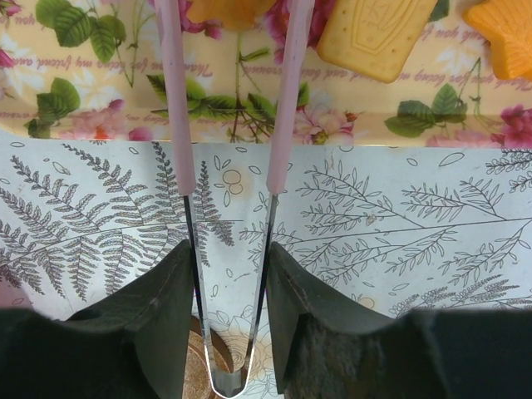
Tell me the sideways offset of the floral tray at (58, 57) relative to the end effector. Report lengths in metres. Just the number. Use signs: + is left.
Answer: +0.074
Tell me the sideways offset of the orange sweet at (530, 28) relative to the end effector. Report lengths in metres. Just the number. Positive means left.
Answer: -0.108
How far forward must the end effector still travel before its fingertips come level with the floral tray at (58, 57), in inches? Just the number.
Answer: 2.5
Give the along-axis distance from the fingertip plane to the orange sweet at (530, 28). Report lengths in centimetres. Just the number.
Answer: 4.9
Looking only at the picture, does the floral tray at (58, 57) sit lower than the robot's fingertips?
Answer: no
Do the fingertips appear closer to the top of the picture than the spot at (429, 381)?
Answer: yes
